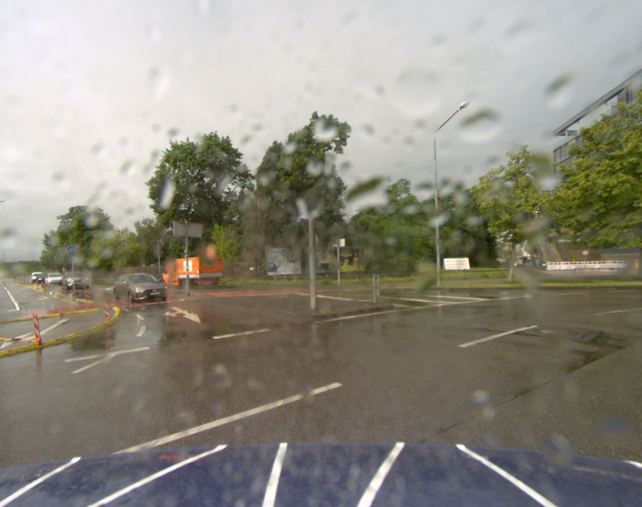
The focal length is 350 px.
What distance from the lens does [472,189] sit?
2403 cm

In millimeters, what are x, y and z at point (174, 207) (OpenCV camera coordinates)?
(-19643, -6072, 44091)

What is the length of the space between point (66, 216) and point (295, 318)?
7594 cm

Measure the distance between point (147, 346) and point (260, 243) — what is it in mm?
24783

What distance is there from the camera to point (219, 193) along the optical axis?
47152 mm

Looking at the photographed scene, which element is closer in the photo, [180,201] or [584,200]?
[584,200]

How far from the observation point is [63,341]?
826cm

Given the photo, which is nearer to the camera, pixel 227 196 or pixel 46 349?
pixel 46 349

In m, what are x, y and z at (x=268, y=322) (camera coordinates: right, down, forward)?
(-1.67, 2.12, 10.37)

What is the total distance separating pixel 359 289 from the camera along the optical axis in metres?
24.4

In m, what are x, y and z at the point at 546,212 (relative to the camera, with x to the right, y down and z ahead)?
(13.03, -2.32, 22.14)

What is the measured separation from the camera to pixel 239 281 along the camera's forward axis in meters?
31.4

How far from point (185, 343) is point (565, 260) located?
5490 centimetres

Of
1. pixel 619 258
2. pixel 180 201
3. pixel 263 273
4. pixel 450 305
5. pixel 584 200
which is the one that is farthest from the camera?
pixel 619 258

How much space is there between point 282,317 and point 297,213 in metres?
22.5

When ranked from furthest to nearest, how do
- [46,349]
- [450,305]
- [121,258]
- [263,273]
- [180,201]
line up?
[121,258]
[180,201]
[263,273]
[450,305]
[46,349]

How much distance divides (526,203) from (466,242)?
2082 inches

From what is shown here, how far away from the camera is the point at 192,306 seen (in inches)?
581

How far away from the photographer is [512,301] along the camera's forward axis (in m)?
24.0

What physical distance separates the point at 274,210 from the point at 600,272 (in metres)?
35.8

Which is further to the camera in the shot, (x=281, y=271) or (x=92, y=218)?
(x=92, y=218)

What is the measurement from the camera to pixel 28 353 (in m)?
6.72

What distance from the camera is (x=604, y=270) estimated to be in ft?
133
